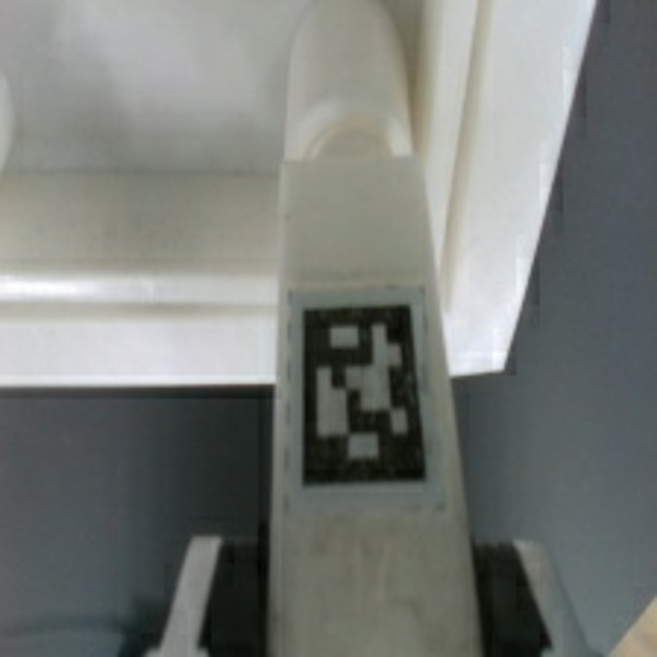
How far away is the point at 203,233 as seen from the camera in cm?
13.9

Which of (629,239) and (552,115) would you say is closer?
(552,115)

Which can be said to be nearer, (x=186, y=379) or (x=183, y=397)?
(x=186, y=379)

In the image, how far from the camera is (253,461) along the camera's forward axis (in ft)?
0.753

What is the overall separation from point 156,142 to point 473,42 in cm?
9.4

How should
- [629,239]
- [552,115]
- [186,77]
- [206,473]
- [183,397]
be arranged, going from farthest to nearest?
[206,473] → [183,397] → [629,239] → [186,77] → [552,115]

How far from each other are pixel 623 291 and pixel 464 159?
0.099 m

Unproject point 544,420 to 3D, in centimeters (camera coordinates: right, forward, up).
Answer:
(9.6, 21.2, -2.5)

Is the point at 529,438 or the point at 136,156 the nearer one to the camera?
the point at 136,156

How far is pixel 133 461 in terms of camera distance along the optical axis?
23.0 centimetres

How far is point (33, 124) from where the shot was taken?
0.138 m

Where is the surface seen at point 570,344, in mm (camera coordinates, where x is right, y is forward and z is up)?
(95, 187, -5)

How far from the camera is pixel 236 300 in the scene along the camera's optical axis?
135mm

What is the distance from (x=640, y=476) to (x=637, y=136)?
5.24 inches

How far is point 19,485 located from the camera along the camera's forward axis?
0.241 meters

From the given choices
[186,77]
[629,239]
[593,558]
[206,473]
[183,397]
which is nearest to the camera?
[186,77]

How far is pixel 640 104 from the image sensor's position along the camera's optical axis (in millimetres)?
137

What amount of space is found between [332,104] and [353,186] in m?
0.023

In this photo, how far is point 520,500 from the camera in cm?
24.5

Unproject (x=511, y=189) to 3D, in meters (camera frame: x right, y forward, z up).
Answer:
(0.044, 0.115, 0.019)

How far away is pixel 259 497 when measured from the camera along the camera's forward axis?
0.805 ft

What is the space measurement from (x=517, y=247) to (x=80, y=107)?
126 mm
